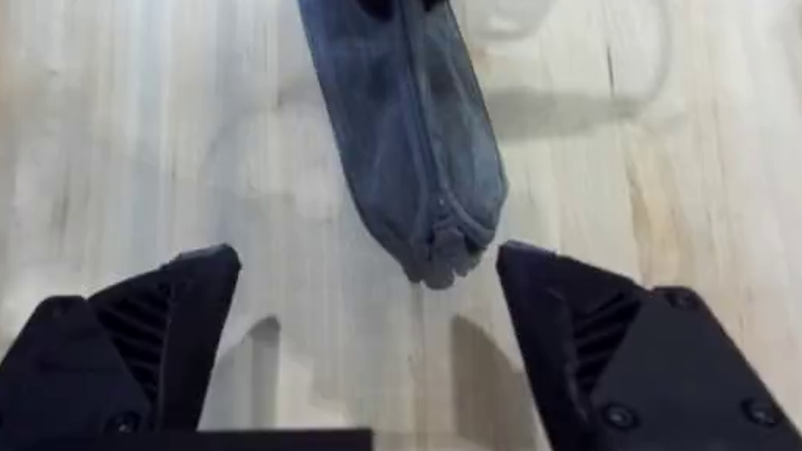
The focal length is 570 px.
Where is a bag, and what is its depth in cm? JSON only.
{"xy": [417, 149], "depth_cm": 26.6}
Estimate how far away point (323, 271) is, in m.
0.329
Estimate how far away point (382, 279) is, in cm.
33.0
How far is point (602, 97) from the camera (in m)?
0.360
